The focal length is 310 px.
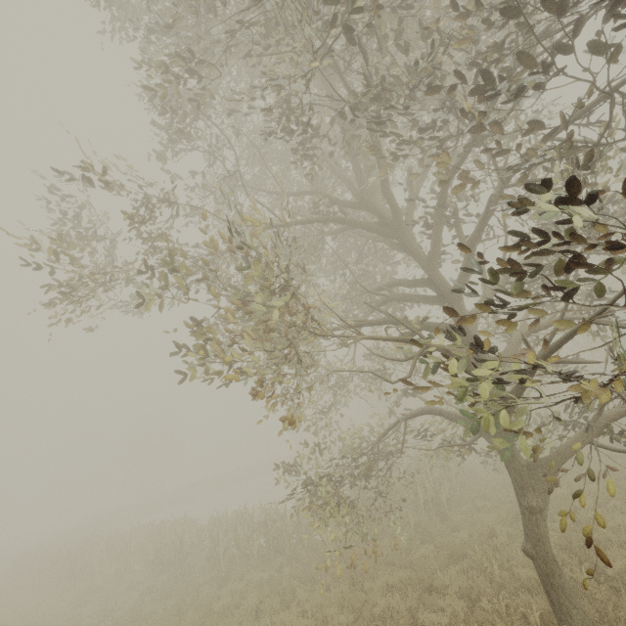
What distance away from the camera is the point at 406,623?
20.9 ft

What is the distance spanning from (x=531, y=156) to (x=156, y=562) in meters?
19.2

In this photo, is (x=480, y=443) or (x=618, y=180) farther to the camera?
(x=480, y=443)

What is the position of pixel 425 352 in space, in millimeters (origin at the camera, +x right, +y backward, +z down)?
(2018, -5590, 707)

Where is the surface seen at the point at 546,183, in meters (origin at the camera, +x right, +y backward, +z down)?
(1.59, -2.14, -0.89)

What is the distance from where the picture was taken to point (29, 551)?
23484mm

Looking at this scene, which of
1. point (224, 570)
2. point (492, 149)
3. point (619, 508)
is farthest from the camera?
point (224, 570)

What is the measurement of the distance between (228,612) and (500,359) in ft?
37.0

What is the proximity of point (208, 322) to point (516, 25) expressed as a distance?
28.7ft

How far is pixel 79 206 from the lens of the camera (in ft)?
23.8

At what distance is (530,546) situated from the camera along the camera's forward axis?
218 inches

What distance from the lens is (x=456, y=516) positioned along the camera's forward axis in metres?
10.8

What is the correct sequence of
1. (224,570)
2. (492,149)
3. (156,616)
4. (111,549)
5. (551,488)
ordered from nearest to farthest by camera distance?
(551,488)
(492,149)
(156,616)
(224,570)
(111,549)

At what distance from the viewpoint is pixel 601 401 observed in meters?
2.61

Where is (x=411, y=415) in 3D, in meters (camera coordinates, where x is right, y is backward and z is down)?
(2.52, -8.04, 2.63)

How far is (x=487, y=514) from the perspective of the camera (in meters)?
10.3

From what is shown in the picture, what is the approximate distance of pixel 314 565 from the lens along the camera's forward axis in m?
10.1

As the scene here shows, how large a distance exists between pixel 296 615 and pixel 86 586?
1239 centimetres

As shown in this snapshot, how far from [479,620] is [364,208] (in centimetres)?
913

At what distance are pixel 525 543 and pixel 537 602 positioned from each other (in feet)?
4.08

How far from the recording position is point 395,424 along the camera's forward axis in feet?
27.5

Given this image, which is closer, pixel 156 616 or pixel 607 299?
pixel 607 299
